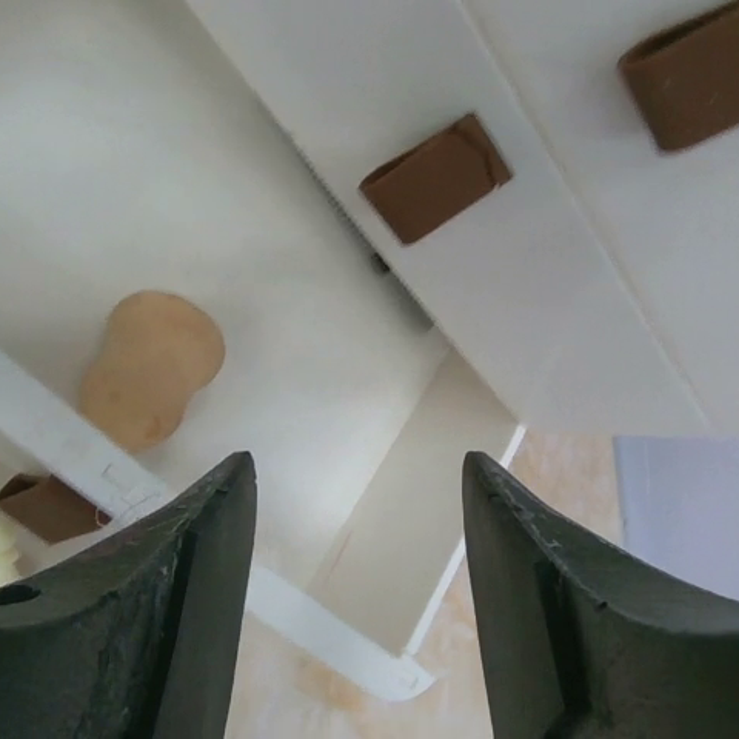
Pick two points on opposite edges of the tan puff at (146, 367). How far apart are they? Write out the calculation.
Physical size ≈ 3.3 cm
Edges: (103, 335), (189, 399)
Size in pixels = sqrt((189 - 103)^2 + (399 - 335)^2) = 107 px
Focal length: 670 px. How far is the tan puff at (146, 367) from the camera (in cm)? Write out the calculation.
Distance from the camera = focal length * physical size / size in pixels = 670 * 3.3 / 107 = 20.7 cm
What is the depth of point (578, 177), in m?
0.158
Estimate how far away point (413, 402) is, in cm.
32.4
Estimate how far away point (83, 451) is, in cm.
16.0
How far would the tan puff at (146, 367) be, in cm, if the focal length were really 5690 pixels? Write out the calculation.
Distance from the camera = focal length * physical size / size in pixels = 5690 * 3.3 / 107 = 175.5 cm
